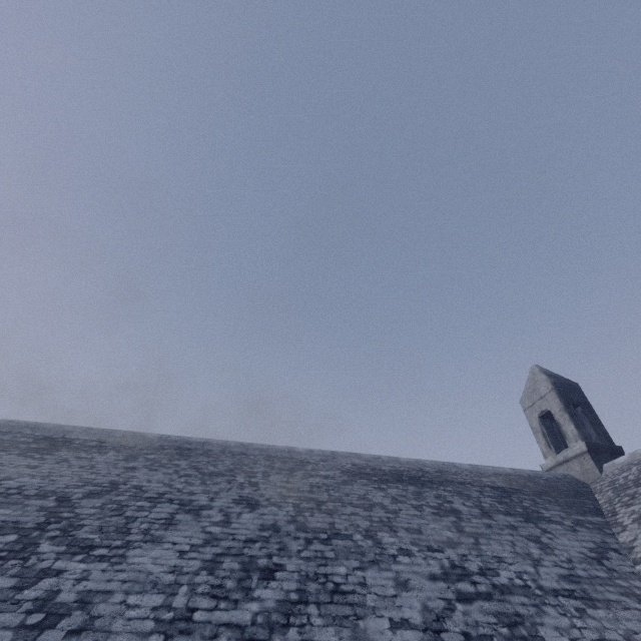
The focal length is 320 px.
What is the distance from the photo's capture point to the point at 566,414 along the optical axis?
10375 millimetres

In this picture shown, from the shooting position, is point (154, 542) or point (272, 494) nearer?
point (154, 542)

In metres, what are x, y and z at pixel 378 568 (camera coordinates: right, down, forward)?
(0.86, 3.68, 4.76)

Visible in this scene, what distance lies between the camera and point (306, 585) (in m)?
4.28

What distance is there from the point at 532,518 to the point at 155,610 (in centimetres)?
720

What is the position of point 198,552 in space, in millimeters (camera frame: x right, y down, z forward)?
(-1755, 3343, 4621)

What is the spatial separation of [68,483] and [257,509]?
360 cm

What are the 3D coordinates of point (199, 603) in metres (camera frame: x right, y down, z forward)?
(-1.43, 3.35, 3.80)

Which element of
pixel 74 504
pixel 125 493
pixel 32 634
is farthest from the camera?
pixel 125 493

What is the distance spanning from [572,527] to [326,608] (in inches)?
233

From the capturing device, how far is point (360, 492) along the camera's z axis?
7055mm

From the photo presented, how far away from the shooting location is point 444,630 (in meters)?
3.91

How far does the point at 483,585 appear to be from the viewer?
15.5ft

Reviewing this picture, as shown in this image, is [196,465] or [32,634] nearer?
[32,634]

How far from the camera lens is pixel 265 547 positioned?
4.90 m

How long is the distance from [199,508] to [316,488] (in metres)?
2.46

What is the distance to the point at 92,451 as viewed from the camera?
7480 millimetres

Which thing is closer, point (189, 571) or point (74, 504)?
point (189, 571)

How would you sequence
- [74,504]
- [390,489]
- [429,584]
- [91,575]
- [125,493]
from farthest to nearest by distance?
[390,489] → [125,493] → [74,504] → [429,584] → [91,575]

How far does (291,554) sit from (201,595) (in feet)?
4.50

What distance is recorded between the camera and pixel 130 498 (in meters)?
5.77

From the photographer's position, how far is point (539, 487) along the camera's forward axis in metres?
8.55

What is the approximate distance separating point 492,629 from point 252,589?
3.05 metres
